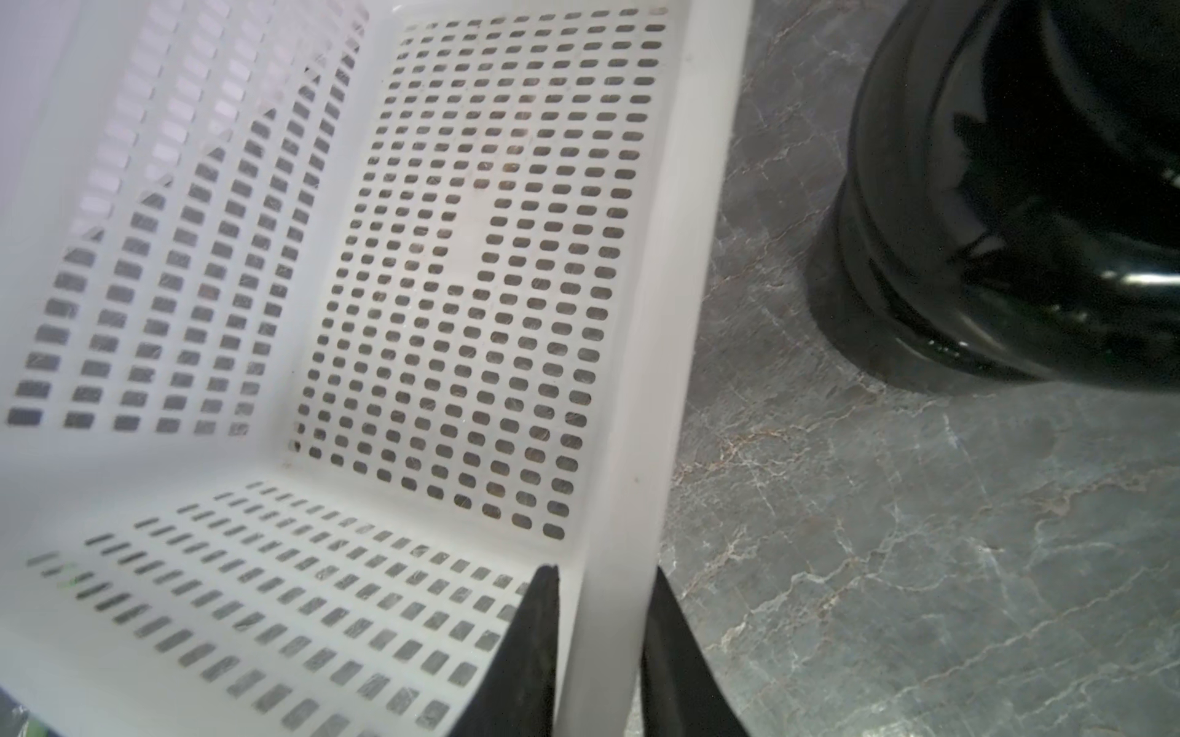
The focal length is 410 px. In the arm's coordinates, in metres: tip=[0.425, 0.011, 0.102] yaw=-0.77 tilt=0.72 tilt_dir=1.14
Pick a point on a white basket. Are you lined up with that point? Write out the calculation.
White basket: at (358, 223)
Going straight down, the gripper lands at: (595, 593)
Error right in the image ≈ -0.156 m
Error up in the image ≈ 0.142 m
Image right, in the arm's axes = (cos(yaw), sin(yaw)) = (cos(-0.77), sin(-0.77)) = (0.718, -0.696)
Image up, in the arm's axes = (-sin(yaw), cos(yaw)) = (0.696, 0.718)
Move = error right * image right + error up * image up = -0.156 * (0.718, -0.696) + 0.142 * (0.696, 0.718) = (-0.013, 0.211) m
New position = tip + move = (0.425, 0.011) + (-0.013, 0.211) = (0.412, 0.222) m
Distance to move = sqrt((-0.013)^2 + 0.211^2) = 0.211 m
Lined up (within 0.02 m)? 0.211 >= 0.02, so no
